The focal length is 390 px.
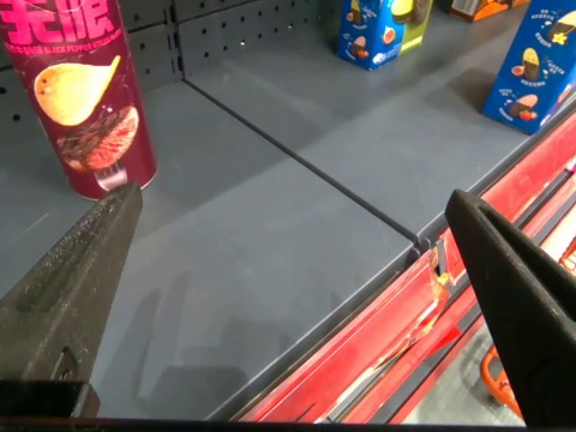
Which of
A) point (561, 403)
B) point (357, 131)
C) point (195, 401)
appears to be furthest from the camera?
point (357, 131)

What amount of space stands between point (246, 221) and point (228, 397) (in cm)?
10.0

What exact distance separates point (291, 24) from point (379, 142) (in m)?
0.198

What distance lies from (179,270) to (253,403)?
0.258 ft

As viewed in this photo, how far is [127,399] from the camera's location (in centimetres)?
15.6

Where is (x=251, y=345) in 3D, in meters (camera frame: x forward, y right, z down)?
(0.176, -0.017, 0.058)

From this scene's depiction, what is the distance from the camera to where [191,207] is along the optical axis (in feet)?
0.771

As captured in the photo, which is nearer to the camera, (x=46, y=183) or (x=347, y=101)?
(x=46, y=183)

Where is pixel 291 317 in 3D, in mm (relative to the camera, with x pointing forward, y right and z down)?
(187, 1, 48)

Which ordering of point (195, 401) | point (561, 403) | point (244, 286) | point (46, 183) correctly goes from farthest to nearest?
point (46, 183), point (244, 286), point (195, 401), point (561, 403)

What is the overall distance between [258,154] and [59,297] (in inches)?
8.09

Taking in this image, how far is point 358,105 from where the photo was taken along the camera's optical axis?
324 mm

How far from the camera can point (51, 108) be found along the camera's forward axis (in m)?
0.193

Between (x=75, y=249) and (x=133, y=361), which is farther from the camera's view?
(x=133, y=361)

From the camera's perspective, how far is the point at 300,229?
22.6cm

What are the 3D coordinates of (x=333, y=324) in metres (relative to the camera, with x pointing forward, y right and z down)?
(0.188, 0.021, 0.052)

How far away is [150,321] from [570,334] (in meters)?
0.160

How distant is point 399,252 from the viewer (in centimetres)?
22.0

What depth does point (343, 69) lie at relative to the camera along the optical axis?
367mm

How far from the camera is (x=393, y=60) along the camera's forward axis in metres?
0.380

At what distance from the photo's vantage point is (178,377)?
164 millimetres

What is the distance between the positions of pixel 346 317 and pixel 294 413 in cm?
5.0
